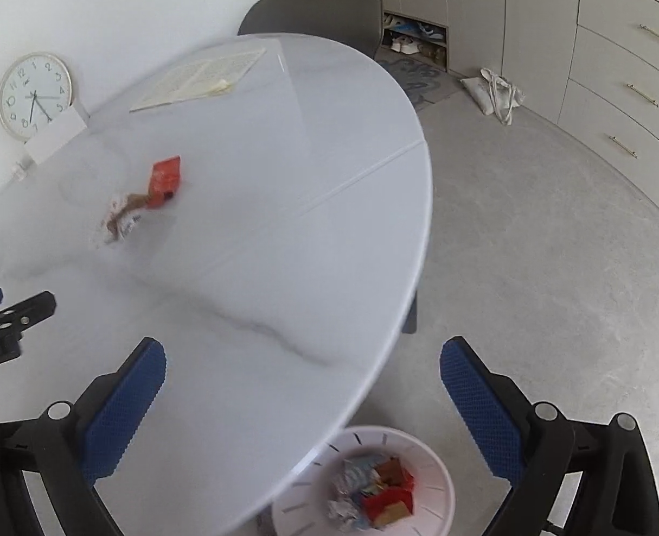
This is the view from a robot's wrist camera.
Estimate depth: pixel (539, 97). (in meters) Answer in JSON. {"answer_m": 1.34}
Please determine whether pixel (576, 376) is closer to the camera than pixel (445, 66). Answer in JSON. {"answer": true}
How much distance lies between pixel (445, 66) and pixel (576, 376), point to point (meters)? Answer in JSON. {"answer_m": 1.91}
